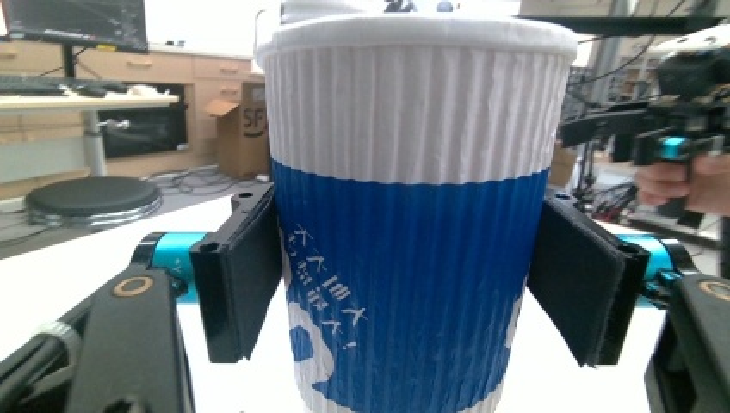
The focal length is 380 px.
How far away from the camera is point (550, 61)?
6.5cm

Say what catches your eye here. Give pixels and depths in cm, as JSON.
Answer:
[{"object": "held cup", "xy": [414, 215], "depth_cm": 6.7}]

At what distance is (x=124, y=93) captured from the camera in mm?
1431

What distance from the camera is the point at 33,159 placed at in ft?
4.938

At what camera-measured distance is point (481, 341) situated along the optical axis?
79mm

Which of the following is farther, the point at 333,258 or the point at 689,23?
the point at 689,23

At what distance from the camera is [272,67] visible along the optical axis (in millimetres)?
73

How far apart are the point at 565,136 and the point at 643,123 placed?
2.64 inches

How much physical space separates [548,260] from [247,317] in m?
0.068

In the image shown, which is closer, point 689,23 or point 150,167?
point 689,23

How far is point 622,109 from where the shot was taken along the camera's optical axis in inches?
14.05

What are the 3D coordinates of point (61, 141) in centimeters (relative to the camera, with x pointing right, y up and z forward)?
(-129.6, 27.4, 157.7)

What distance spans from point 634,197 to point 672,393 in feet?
10.451

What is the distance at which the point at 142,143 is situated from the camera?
2.422m

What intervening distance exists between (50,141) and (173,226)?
63.54 inches

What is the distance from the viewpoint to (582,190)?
5.774ft

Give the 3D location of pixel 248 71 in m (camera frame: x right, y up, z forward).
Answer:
(-0.917, 1.062, 2.932)

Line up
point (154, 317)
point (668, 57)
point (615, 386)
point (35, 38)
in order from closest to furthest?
point (154, 317) → point (615, 386) → point (668, 57) → point (35, 38)
